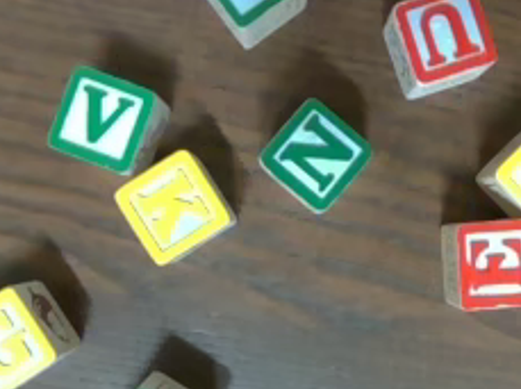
Which horizontal direction does the green block located at (319, 151) take toward the pale yellow-faced cube located at (171, 203) in this image, right or left? left
With fingers that open to 0.066 meters, is the green block located at (319, 151) too wide for the gripper to close around it? Yes or no? No.
The gripper's maximum opening is 0.02 meters. Is the pale yellow-faced cube located at (171, 203) narrow enough to go between the fingers? Yes or no? No.
